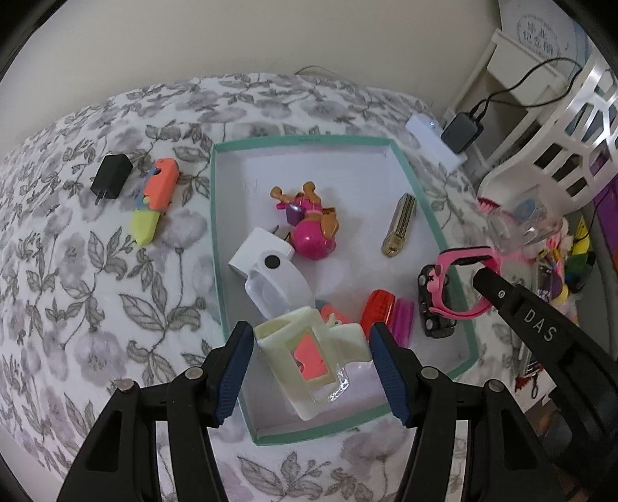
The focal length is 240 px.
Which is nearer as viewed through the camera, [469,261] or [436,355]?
[469,261]

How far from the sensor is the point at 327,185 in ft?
0.881

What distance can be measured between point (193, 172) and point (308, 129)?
16.4 cm

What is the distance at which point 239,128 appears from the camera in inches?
11.05

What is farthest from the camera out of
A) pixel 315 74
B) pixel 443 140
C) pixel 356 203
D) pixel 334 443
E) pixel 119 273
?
pixel 315 74

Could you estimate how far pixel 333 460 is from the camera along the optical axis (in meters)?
0.156

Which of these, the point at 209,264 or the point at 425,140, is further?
the point at 425,140

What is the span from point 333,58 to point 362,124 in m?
0.197

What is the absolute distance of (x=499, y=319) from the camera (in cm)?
24.1

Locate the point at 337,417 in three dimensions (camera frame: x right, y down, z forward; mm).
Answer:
(25, 145, 174)

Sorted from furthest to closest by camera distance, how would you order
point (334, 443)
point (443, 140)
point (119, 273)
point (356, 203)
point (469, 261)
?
1. point (443, 140)
2. point (356, 203)
3. point (119, 273)
4. point (334, 443)
5. point (469, 261)

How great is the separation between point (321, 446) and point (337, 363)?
0.130 m

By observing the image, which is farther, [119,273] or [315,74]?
[315,74]

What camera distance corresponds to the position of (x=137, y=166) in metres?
0.245

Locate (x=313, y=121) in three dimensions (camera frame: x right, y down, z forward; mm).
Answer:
(7, -190, 318)

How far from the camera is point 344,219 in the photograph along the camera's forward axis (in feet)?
0.830

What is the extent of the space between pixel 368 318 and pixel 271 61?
0.486 meters

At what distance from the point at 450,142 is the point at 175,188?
0.394 metres

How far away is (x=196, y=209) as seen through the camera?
23.4 centimetres

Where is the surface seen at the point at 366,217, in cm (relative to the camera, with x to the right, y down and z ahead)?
(6.4, -3.7, 25.9)

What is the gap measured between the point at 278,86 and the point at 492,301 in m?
0.430

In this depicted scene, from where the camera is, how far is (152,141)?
263mm

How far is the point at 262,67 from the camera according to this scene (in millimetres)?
377
